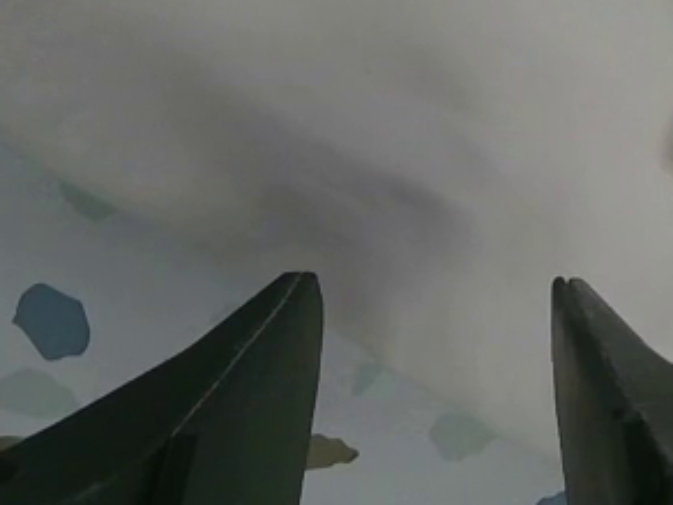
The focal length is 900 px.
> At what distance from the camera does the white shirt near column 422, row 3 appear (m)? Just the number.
0.164
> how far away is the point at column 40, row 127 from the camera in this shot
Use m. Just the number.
0.165
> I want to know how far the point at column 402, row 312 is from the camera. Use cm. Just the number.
18.7
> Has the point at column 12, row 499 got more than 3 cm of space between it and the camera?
Yes.
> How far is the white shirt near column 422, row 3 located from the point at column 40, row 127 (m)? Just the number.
0.071
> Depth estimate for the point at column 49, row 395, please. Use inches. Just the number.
7.2
